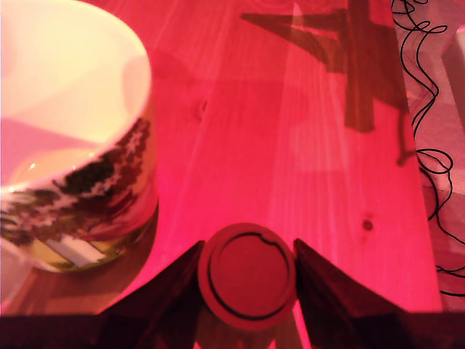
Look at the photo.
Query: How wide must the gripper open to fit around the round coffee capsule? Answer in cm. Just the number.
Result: 3.2
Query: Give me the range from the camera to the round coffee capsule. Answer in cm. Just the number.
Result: 11.1
